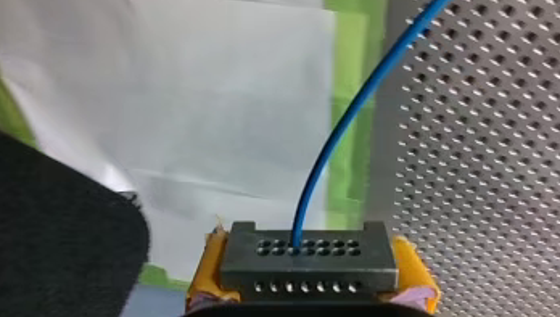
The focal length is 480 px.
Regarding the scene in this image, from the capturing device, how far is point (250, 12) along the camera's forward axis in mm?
429

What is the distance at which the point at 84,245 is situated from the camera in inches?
23.62

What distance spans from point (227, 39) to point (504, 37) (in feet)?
0.777

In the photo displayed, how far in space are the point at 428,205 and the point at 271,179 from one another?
0.177 metres

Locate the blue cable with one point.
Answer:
(354,107)

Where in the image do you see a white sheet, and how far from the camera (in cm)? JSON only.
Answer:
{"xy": [222, 97], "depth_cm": 50.5}

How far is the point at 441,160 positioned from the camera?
468 millimetres

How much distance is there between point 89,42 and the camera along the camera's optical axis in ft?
1.648

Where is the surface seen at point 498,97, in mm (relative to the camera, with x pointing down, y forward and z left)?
(-53, 414, -188)

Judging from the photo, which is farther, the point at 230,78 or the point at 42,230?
the point at 42,230

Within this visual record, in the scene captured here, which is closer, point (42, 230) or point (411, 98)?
point (411, 98)

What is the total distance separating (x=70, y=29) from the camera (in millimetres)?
499

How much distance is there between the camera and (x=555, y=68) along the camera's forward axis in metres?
0.386

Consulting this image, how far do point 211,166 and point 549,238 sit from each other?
14.95 inches

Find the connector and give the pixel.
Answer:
[309, 258]

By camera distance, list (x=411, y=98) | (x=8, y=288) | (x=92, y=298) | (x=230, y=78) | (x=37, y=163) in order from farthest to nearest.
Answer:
(x=37, y=163), (x=92, y=298), (x=8, y=288), (x=230, y=78), (x=411, y=98)

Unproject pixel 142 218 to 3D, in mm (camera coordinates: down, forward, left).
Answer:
(83, 680, 191)

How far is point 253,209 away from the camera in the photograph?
1.958 ft

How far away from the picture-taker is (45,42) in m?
0.518
